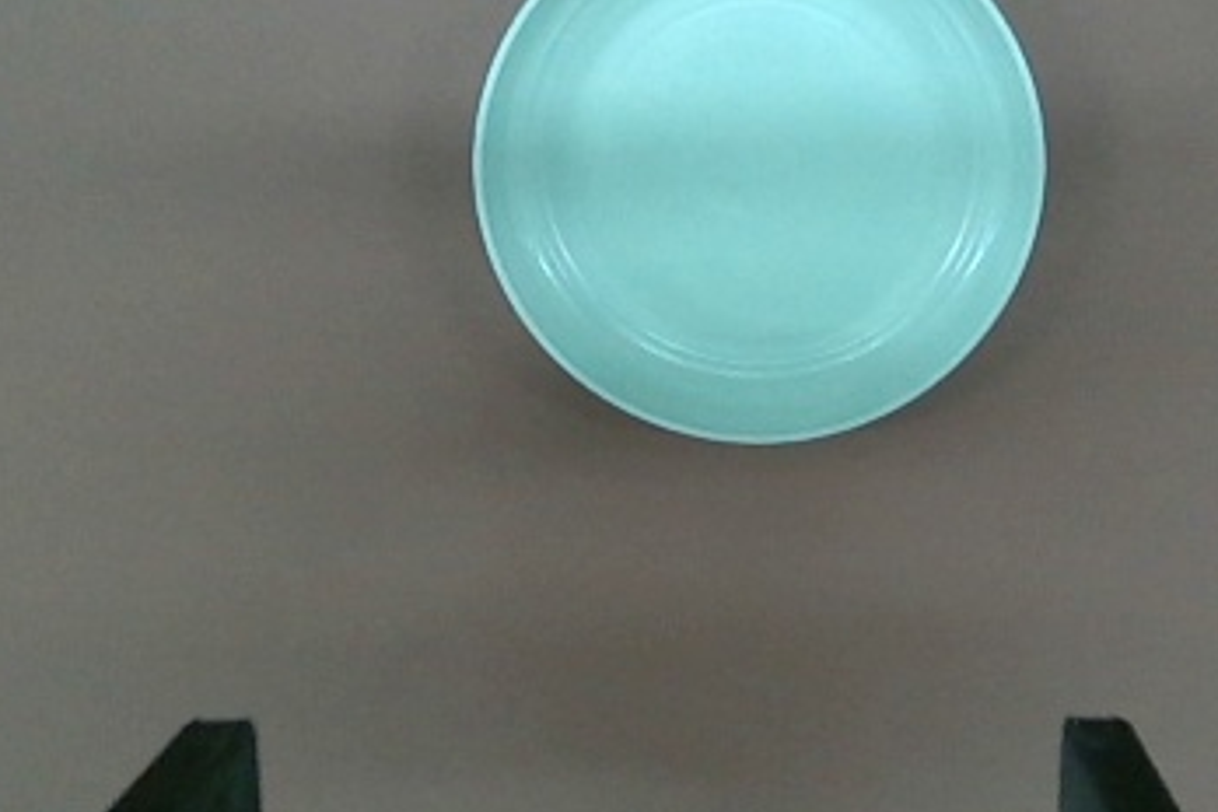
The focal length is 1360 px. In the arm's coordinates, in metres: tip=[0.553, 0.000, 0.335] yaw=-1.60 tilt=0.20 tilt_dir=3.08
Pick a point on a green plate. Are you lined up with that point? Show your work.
Green plate: pixel (761, 155)
Spot straight below the gripper: (726, 144)
Error right in the image ≈ 0.012 m
Error up in the image ≈ -0.004 m
Image right, in the arm's axes = (cos(yaw), sin(yaw)) = (cos(-1.60), sin(-1.60)) = (-0.029, -1.000)
Image up, in the arm's axes = (-sin(yaw), cos(yaw)) = (1.000, -0.029)
Move = error right × image right + error up × image up = 0.012 × (-0.029, -1.000) + (-0.004) × (1.000, -0.029) = (-0.004, -0.012) m
New position = tip + move = (0.553, 0.000) + (-0.004, -0.012) = (0.549, -0.012) m
Distance to move = √((-0.004)² + (-0.012)²) = 0.013 m
Lined up (within 0.02 m)? 0.013 < 0.02, so yes
